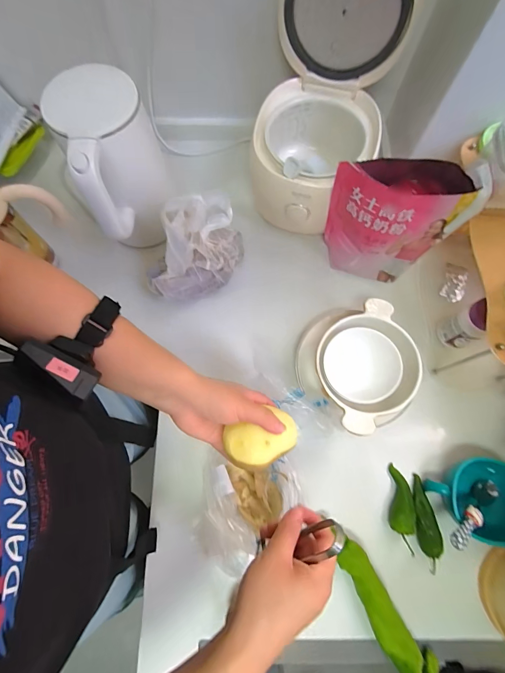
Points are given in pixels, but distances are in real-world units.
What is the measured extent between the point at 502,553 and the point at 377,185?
1.862 ft

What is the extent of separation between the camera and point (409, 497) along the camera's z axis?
0.51 metres

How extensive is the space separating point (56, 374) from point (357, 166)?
1.453 feet

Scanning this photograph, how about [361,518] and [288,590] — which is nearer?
[288,590]

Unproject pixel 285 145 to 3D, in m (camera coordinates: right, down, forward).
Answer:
(0.067, -0.384, 0.660)

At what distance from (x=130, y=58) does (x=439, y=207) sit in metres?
0.65

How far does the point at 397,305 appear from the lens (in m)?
0.62

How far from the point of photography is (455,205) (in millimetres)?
445

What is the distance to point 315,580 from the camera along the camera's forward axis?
0.29 m

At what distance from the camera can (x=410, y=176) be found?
45.4cm

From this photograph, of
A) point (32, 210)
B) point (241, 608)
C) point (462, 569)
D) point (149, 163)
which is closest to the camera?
point (241, 608)

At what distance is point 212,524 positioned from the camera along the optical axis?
443 millimetres

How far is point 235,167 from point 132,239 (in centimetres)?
30.4

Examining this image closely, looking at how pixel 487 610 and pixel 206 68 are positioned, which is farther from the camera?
pixel 206 68

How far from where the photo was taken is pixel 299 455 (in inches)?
21.51

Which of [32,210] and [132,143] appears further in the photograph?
[32,210]

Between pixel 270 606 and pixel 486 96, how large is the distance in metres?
0.75

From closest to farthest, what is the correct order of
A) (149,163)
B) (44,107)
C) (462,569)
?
(44,107) < (462,569) < (149,163)

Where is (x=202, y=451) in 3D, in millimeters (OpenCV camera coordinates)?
(-87, 200, 572)

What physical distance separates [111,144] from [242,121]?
0.37 meters

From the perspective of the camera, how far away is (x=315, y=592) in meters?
0.29

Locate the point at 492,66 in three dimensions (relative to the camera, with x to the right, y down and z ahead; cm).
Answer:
(35.1, -39.4, 48.0)

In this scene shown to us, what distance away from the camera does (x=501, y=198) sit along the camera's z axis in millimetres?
497
